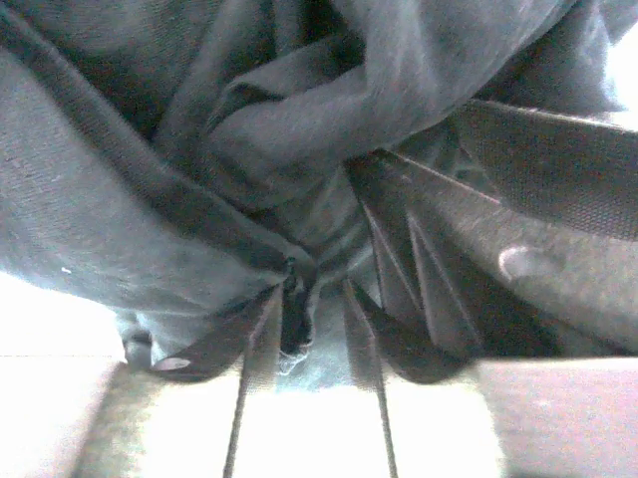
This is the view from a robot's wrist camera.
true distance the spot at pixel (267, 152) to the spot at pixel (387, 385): 2.5 inches
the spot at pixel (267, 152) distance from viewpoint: 3.9 inches
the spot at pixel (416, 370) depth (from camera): 2.6 inches
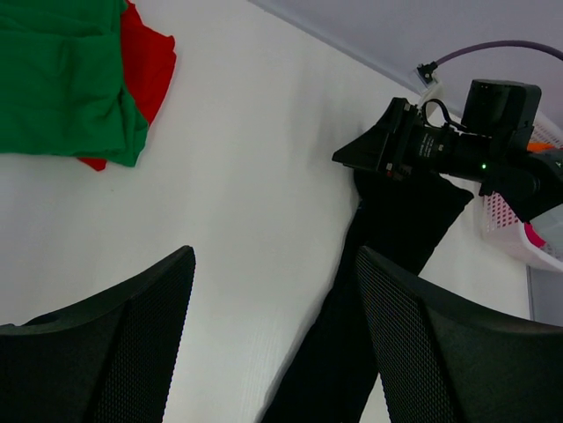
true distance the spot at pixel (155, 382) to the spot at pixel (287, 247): 16.8 inches
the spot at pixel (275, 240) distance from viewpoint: 20.6 inches
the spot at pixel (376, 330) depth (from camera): 5.0 inches
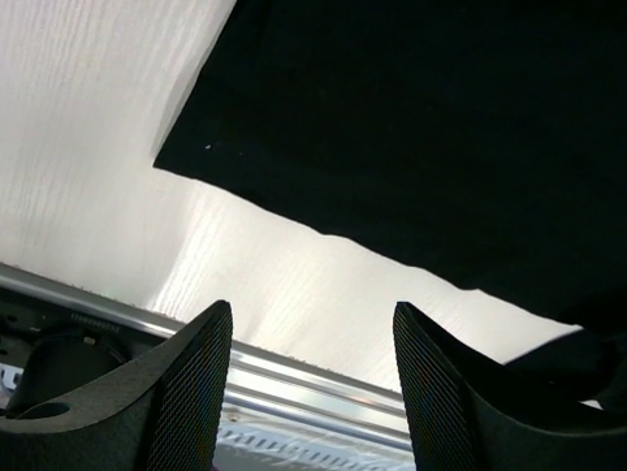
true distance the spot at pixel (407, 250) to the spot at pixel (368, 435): 8.6 inches
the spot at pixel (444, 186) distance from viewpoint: 11.1 inches
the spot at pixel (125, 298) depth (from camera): 13.5 inches
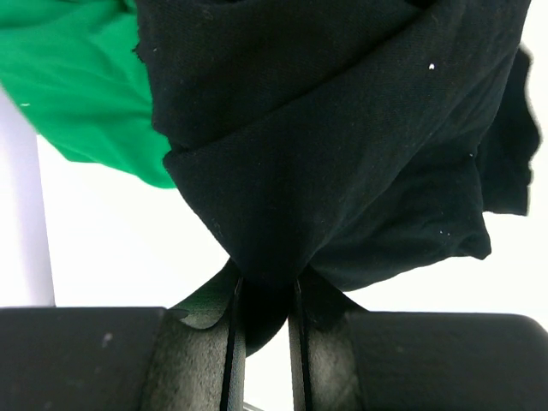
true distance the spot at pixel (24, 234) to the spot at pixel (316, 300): 18.6 inches
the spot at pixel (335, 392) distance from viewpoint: 1.9 inches
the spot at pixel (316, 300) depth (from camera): 3.3 inches
